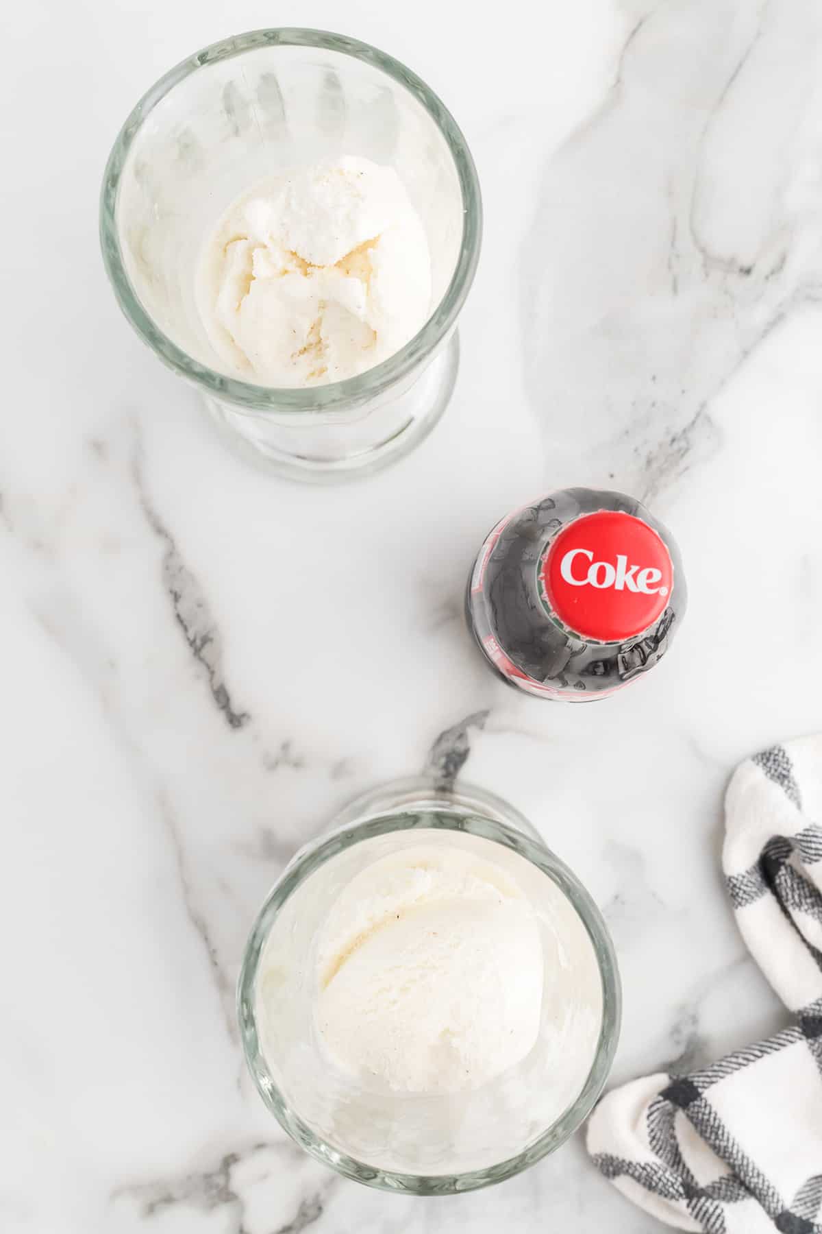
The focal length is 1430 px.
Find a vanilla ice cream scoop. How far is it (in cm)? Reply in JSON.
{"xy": [429, 971], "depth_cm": 35.3}
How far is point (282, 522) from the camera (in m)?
0.41
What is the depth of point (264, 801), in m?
0.42
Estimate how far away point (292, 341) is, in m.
0.36
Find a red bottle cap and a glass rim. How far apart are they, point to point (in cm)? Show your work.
Red bottle cap: pixel (607, 576), depth ≈ 31.6 cm
Glass rim: pixel (603, 964), depth ≈ 35.5 cm
Offset in the image plane ≈ 9.5 cm
Depth offset = 35.5 − 31.6 = 3.9 cm
Distance = √(offset in the image plane² + depth offset²) = √(9.5² + 3.9²) = 10.3 cm
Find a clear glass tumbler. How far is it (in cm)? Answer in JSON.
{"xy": [251, 144], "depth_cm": 37.9}
